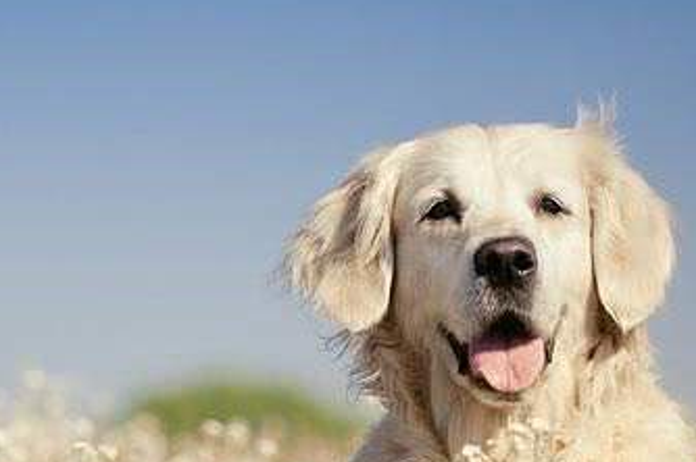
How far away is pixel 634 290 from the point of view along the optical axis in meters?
7.01

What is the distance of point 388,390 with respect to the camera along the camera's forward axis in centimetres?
706

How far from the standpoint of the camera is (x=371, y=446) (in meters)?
7.14

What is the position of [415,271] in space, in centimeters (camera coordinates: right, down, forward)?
(25, 15, 703)

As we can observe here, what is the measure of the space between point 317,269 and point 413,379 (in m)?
0.69

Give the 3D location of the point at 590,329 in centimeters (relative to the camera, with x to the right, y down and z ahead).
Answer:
(89, 36, 699)

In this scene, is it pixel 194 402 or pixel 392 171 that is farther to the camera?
pixel 194 402

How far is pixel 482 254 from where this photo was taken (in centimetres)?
658

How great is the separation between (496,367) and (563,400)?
31cm

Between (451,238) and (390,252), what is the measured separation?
37cm

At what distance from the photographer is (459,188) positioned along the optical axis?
6.97 metres

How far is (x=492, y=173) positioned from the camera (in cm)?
697

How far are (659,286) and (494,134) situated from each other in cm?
83

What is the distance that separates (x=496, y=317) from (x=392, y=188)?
0.97 m

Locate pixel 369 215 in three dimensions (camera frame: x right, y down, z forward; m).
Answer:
(0.08, -0.06, 7.34)

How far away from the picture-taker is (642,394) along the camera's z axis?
22.9ft

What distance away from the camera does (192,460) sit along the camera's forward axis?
440 inches

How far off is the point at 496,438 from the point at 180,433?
7.93 metres

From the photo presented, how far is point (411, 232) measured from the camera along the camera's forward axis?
7.13 metres

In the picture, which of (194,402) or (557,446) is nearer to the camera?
(557,446)
